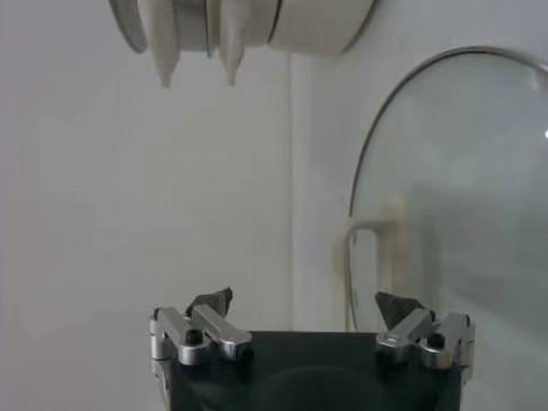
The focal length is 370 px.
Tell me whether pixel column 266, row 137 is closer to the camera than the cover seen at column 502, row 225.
no
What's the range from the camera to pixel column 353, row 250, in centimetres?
40.7 centimetres
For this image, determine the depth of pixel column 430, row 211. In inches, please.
10.6 inches
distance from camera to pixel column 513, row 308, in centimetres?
19.9 centimetres
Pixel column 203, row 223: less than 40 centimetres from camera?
no
